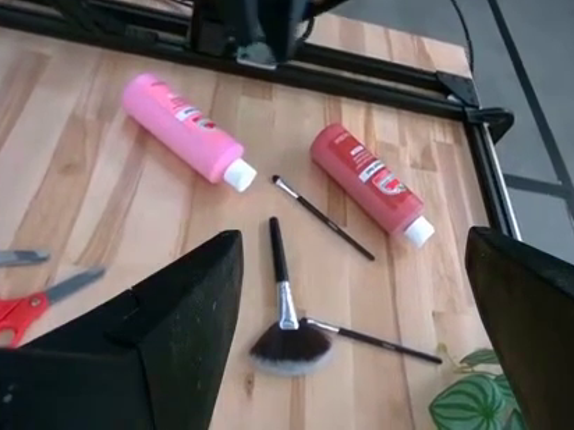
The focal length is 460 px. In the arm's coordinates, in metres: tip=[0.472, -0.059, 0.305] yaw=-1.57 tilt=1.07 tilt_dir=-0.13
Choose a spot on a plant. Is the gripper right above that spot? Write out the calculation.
Plant: at (474, 407)
Where the gripper would land: below the picture
Offset right in the picture ≈ 0.166 m
Offset up in the picture ≈ 0.029 m
Picture right, in the arm's axes = (cos(yaw), sin(yaw)) = (cos(-1.57), sin(-1.57)) = (0.001, -1.000)
Picture up, in the arm's axes = (-sin(yaw), cos(yaw)) = (1.000, 0.001)
Move = offset right · picture right + offset up · picture up = 0.166 · (0.001, -1.000) + 0.029 · (1.000, 0.001) = (0.029, -0.166) m
Goal = tip + move = (0.472, -0.059) + (0.029, -0.166) = (0.501, -0.225) m
Length of the move = √(0.029² + (-0.166)²) = 0.169 m
Lined up (within 0.02 m)? 0.169 ≥ 0.02, so no
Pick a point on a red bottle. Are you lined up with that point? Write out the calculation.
Red bottle: at (350, 164)
Where the gripper would land: below the picture
Offset right in the picture ≈ 0.082 m
Offset up in the picture ≈ 0.268 m
Picture right, in the arm's axes = (cos(yaw), sin(yaw)) = (cos(-1.57), sin(-1.57)) = (0.001, -1.000)
Picture up, in the arm's axes = (-sin(yaw), cos(yaw)) = (1.000, 0.001)
Move = offset right · picture right + offset up · picture up = 0.082 · (0.001, -1.000) + 0.268 · (1.000, 0.001) = (0.268, -0.082) m
Goal = tip + move = (0.472, -0.059) + (0.268, -0.082) = (0.740, -0.141) m
Length of the move = √(0.268² + (-0.082)²) = 0.280 m
Lined up (within 0.02 m)? 0.280 ≥ 0.02, so no
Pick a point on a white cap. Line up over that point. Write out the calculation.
White cap: at (238, 174)
Where the gripper would land: below the picture
Offset right in the picture ≈ -0.033 m
Offset up in the picture ≈ 0.237 m
Picture right, in the arm's axes = (cos(yaw), sin(yaw)) = (cos(-1.57), sin(-1.57)) = (0.001, -1.000)
Picture up, in the arm's axes = (-sin(yaw), cos(yaw)) = (1.000, 0.001)
Move = offset right · picture right + offset up · picture up = -0.033 · (0.001, -1.000) + 0.237 · (1.000, 0.001) = (0.237, 0.033) m
Goal = tip + move = (0.472, -0.059) + (0.237, 0.033) = (0.709, -0.026) m
Length of the move = √(0.237² + 0.033²) = 0.239 m
Lined up before moving (within 0.02 m)? 0.239 ≥ 0.02, so no
